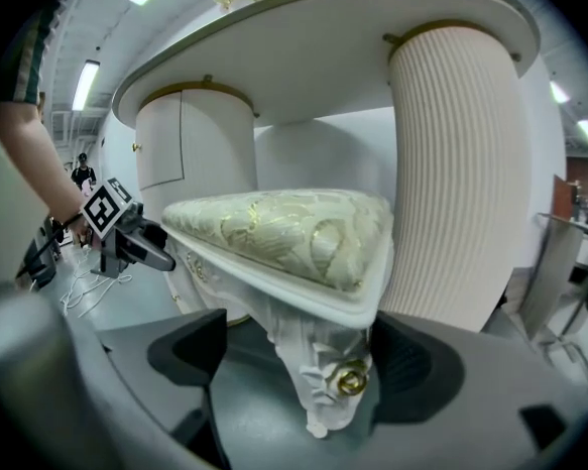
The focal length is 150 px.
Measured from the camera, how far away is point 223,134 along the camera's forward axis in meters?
0.331

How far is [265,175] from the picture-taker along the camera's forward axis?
73.2 cm

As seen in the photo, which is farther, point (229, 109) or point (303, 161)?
point (303, 161)

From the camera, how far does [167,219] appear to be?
0.613 ft

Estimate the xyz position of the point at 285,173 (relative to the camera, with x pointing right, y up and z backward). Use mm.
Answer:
(-40, 292, -699)

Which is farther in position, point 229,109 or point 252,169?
point 252,169

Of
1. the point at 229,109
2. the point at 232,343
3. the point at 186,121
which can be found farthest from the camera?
the point at 232,343

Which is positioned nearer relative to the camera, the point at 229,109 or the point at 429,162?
the point at 429,162

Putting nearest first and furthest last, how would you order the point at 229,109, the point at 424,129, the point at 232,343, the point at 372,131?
the point at 424,129 < the point at 229,109 < the point at 232,343 < the point at 372,131

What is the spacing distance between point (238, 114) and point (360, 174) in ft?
1.705

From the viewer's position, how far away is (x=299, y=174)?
683 millimetres

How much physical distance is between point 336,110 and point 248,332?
0.846 metres

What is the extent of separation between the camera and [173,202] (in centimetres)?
30.7

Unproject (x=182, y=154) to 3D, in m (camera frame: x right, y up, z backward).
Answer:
(-0.262, 0.186, -0.288)

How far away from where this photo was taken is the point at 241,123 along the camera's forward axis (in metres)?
0.364

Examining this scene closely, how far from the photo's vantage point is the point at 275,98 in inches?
15.34

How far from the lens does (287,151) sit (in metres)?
0.664

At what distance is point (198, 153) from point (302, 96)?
1.193ft

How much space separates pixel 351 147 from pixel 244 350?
0.839 m

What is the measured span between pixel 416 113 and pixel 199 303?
564 mm

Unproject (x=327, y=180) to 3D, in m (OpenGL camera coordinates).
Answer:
(0.149, 0.248, -0.654)

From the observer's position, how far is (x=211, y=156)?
0.331 metres

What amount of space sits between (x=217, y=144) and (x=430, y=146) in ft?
1.466
